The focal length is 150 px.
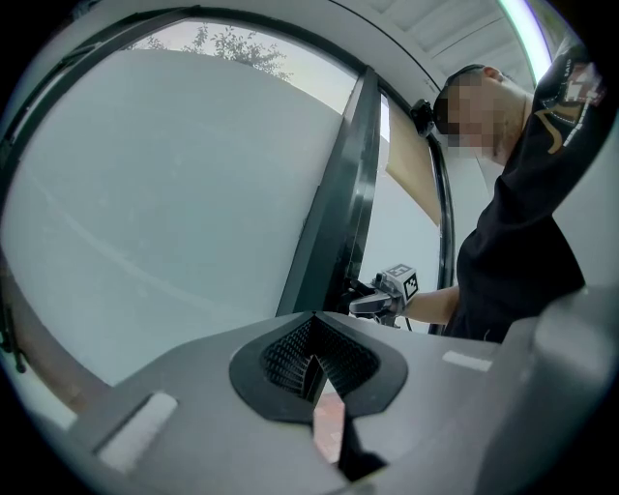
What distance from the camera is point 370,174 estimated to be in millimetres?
404

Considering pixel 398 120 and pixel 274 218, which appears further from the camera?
pixel 398 120

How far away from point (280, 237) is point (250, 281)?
0.116m

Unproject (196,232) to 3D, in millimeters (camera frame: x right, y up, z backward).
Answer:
(-233, 24, -249)

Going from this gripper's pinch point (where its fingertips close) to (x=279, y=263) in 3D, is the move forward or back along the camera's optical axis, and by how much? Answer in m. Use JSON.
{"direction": "forward", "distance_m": 0.206}

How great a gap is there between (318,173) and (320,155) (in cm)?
7.0

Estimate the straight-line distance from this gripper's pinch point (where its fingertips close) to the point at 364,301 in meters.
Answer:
0.219

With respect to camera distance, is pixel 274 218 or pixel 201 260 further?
pixel 274 218

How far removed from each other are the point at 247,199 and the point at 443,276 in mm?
1077

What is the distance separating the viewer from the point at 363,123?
395 mm

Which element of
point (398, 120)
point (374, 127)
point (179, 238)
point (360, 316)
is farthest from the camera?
point (398, 120)

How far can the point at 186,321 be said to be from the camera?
217 millimetres

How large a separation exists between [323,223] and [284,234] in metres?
0.097

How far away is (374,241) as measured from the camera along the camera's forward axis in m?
0.441

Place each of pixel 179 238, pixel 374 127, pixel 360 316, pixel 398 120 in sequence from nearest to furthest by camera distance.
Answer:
pixel 179 238
pixel 360 316
pixel 374 127
pixel 398 120

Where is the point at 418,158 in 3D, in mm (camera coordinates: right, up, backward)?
(671, 548, -724)

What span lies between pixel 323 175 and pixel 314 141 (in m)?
0.128

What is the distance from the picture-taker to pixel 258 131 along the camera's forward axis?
0.321 metres

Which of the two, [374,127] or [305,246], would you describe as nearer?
[305,246]

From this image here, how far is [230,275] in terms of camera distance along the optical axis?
0.270m

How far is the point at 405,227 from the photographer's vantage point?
54.4 cm

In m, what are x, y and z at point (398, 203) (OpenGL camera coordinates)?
(0.354, 0.168, -0.534)

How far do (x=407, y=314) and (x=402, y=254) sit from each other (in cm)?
27.3

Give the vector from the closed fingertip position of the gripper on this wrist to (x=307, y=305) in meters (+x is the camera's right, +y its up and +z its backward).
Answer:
(-0.017, -0.056, -0.141)

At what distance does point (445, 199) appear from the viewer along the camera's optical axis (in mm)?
838

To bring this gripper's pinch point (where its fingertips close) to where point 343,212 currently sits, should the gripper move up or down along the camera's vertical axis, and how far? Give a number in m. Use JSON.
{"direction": "up", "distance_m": 0.124}

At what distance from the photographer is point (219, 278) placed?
25.9cm
